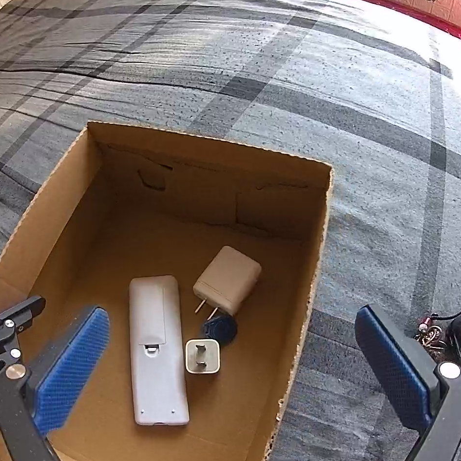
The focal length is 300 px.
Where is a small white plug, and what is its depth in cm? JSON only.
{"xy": [227, 281], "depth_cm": 25.0}
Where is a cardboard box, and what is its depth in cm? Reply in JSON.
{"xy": [135, 201], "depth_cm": 31.4}
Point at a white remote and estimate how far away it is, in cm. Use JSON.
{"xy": [154, 298], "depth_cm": 24.7}
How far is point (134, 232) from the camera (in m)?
0.302
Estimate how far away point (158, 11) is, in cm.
61.2
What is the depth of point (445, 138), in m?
0.367
